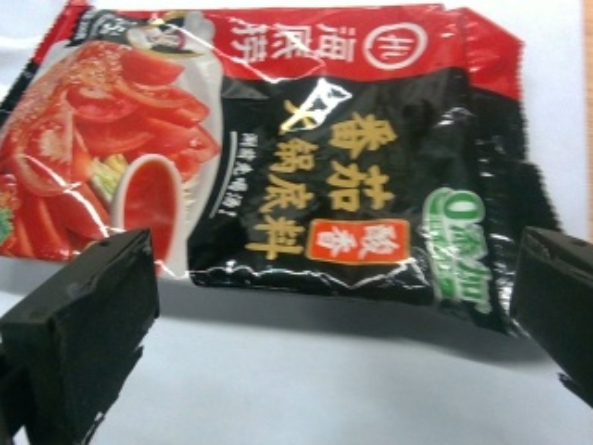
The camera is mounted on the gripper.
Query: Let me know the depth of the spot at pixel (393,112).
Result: Around 6.3 in.
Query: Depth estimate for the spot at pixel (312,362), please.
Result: About 5.7 in.
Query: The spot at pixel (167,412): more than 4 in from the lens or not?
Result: yes
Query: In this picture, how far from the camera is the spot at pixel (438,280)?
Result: Approximately 4.8 in.
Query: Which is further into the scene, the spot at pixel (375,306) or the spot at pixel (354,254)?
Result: I'd go with the spot at pixel (375,306).
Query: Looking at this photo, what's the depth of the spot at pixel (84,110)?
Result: Estimated at 6.4 in.
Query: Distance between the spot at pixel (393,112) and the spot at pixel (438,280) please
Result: It's about 2.9 in.
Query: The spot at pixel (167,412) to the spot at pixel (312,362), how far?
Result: The distance is about 2.1 in.
